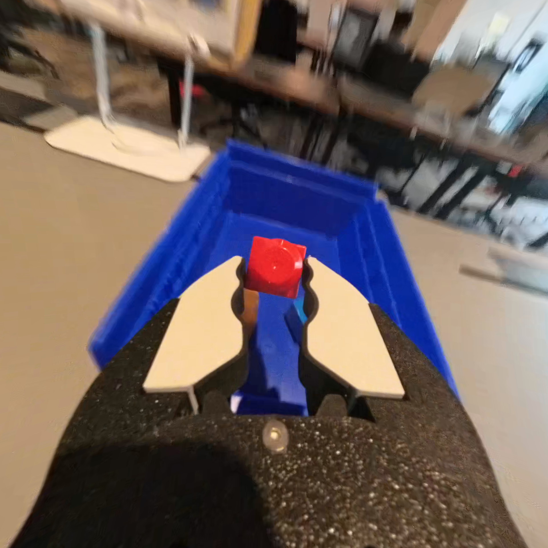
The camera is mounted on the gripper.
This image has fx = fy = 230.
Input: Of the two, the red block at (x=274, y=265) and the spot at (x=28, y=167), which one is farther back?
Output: the spot at (x=28, y=167)
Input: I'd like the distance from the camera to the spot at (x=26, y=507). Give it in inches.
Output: 5.6 in
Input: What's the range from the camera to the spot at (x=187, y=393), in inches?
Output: 2.4 in
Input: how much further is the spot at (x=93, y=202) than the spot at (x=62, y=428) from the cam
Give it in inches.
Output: 5.6 in
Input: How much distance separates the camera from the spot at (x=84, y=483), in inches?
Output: 1.7 in
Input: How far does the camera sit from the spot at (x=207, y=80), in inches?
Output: 60.1 in
